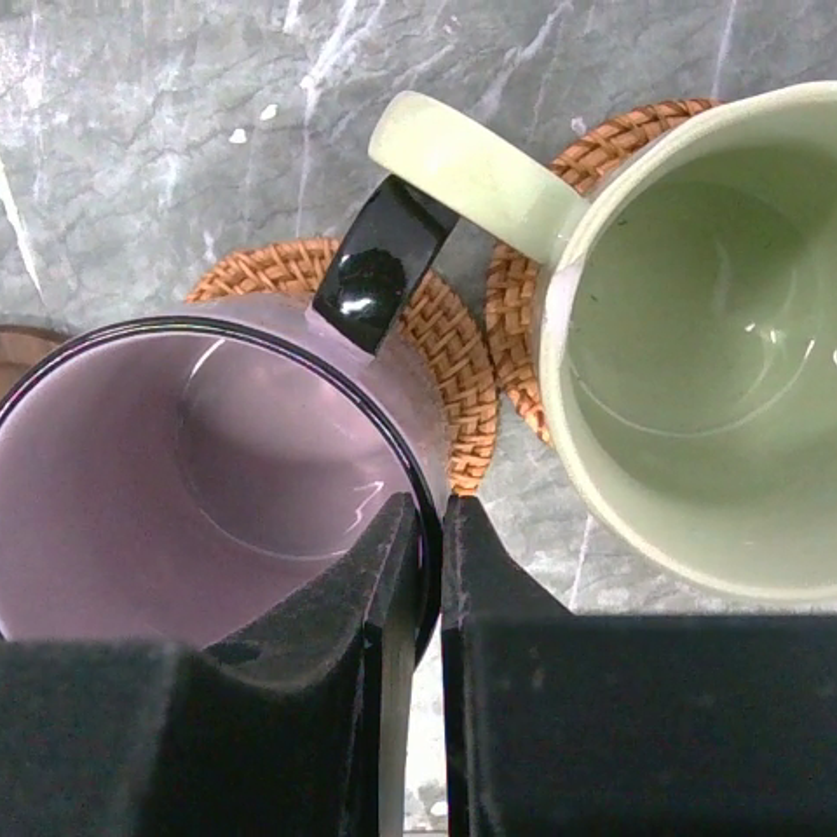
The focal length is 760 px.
[request] To have a horizontal scan of the image reach the glossy mauve-grey ceramic mug @ (203, 445) only after the pale green-cream glazed mug @ (808, 340), should it begin at the left or right edge?
[reply] right
[request] Which side of the image, left or right, is farther from the pale green-cream glazed mug @ (808, 340)?
[reply] left
[request] Panning which way, left or right, would carry the woven tan round coaster @ (597, 152) out of view before it ever reaches the centre?
[reply] left
